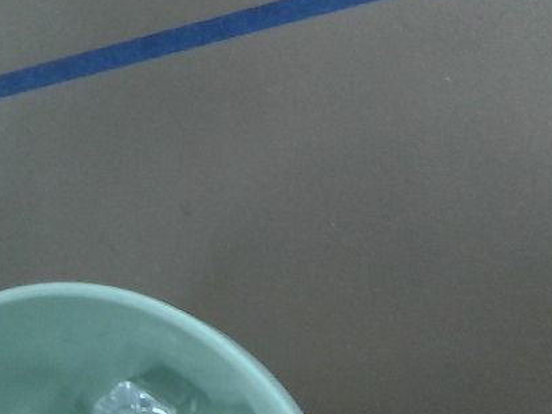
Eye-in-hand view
**Question:** the depth at point (158, 243), in cm?
**Answer:** 23.4

**Question:** From this vantage point, how far off is point (39, 210), in cm?
**Answer:** 24.8

**Question:** What's the depth of point (499, 397) in this frame, in cm?
**Answer:** 19.6

**Question:** Give the depth of point (12, 338) relative to the camera. [cm]
**Answer:** 19.3

**Question:** Which is farther out, point (298, 134) or point (24, 38)?
**Answer:** point (24, 38)

**Question:** distance from camera to point (297, 111), in cm?
**Answer:** 22.7

